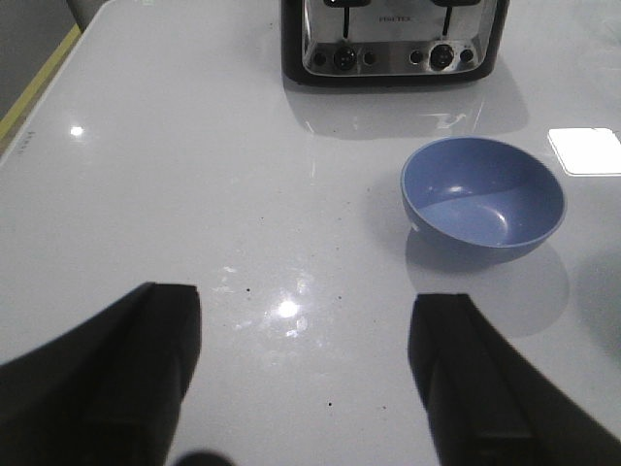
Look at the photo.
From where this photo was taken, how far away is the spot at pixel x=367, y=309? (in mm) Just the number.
390
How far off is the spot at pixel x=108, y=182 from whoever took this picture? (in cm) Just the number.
50.1
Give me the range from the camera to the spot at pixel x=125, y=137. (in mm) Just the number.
551
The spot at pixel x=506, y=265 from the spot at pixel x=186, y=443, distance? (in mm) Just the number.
293
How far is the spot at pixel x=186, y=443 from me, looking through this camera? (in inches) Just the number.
12.7
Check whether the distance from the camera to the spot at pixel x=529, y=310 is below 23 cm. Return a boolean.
false
